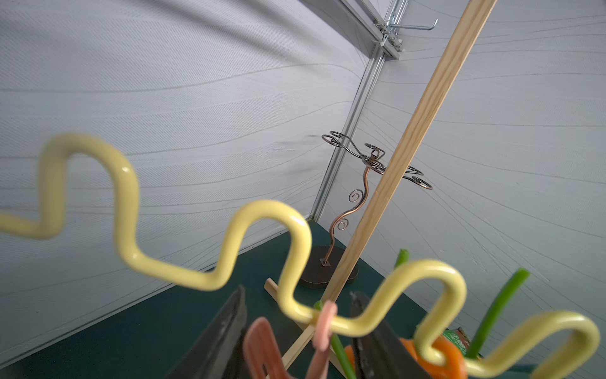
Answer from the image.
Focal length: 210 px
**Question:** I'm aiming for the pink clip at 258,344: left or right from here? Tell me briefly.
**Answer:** The answer is left.

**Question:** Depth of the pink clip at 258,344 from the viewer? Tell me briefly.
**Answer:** 7.9 centimetres or so.

